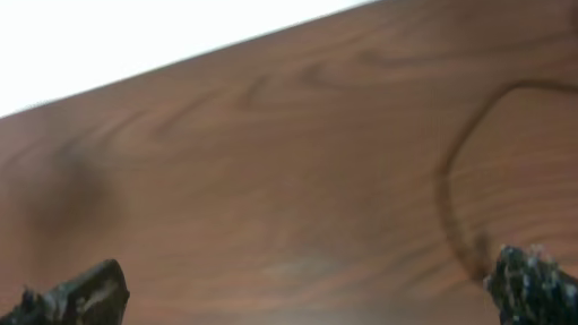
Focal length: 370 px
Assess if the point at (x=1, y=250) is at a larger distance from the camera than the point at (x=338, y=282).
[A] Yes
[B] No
[A] Yes
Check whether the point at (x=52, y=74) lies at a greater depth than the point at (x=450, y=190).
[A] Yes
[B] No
[A] Yes
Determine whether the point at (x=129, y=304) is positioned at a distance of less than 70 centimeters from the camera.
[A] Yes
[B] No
[A] Yes
